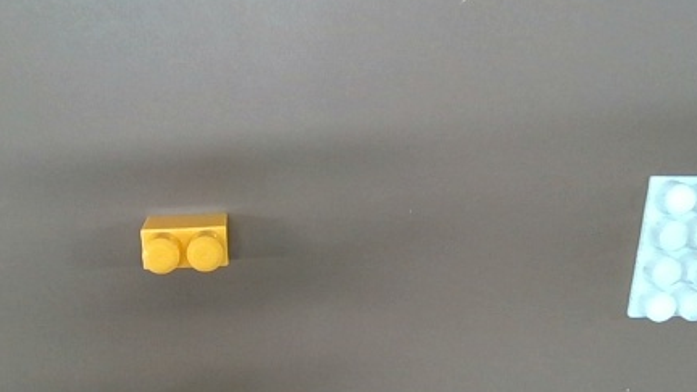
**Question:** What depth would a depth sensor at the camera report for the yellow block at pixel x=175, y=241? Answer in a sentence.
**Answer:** The range from the camera to the yellow block at pixel x=175, y=241 is 45.2 centimetres.

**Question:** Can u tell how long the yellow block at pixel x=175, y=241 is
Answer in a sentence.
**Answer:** Lengthwise, the yellow block at pixel x=175, y=241 comes in at around 6.0 centimetres.

